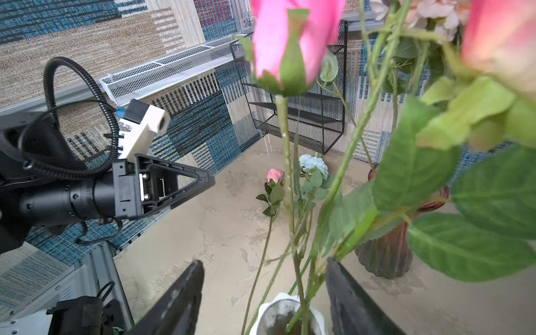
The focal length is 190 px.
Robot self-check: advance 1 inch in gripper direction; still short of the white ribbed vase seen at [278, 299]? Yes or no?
Yes
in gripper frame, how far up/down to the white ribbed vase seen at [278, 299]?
Down by 10.5 cm
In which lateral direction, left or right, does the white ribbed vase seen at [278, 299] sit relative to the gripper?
right
